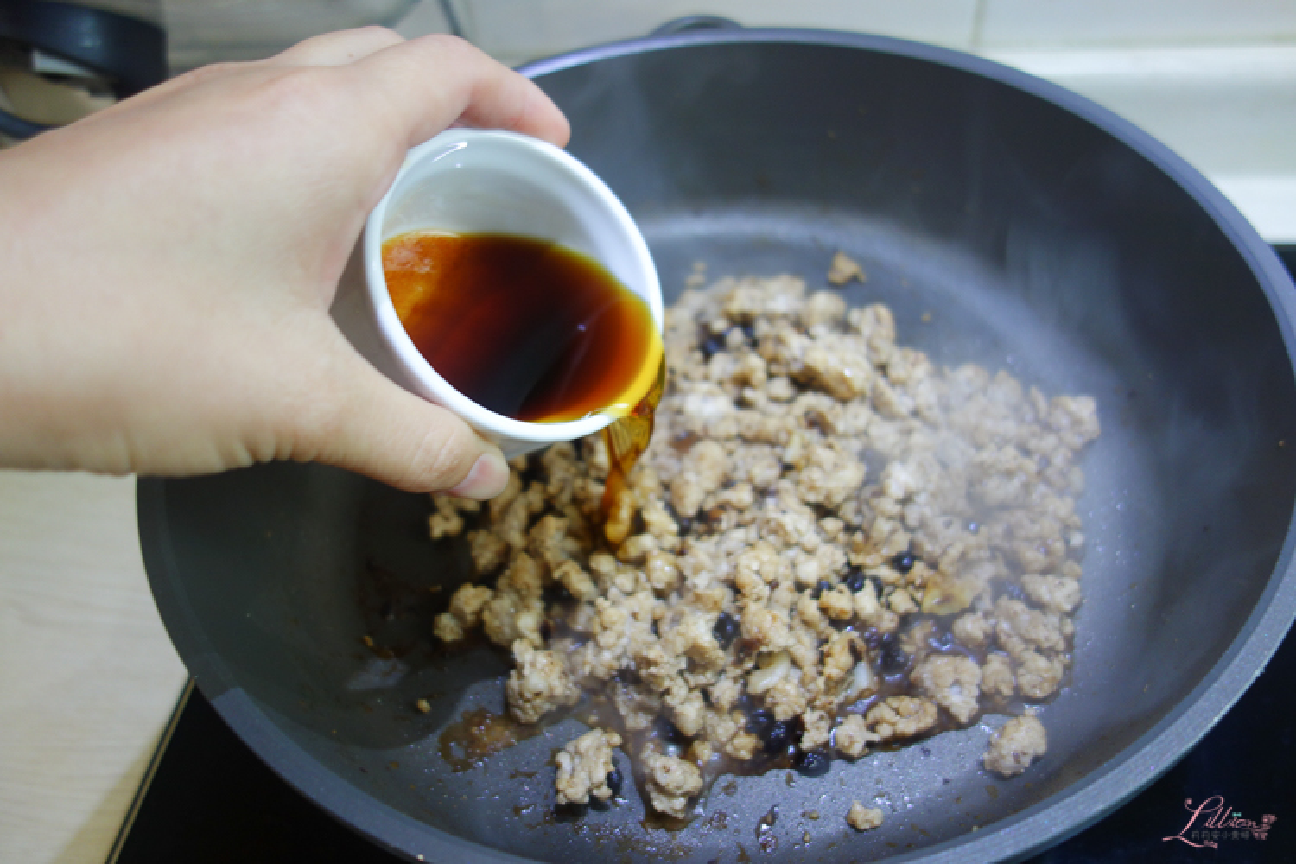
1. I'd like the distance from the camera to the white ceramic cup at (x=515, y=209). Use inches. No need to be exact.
approx. 8 in
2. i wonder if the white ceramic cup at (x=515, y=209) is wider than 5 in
no
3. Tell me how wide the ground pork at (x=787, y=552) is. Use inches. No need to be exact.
approx. 6 in
